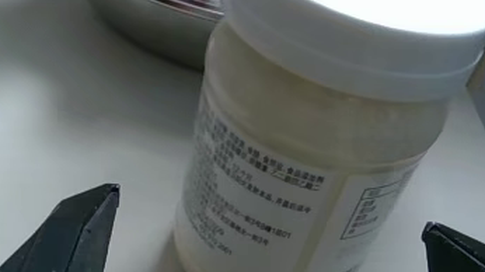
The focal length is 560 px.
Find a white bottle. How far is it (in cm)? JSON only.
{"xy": [351, 35], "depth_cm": 10.5}
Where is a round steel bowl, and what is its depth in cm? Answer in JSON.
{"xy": [170, 9], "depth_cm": 21.4}
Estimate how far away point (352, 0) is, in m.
0.11
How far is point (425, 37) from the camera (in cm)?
10.5
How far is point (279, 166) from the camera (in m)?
0.12
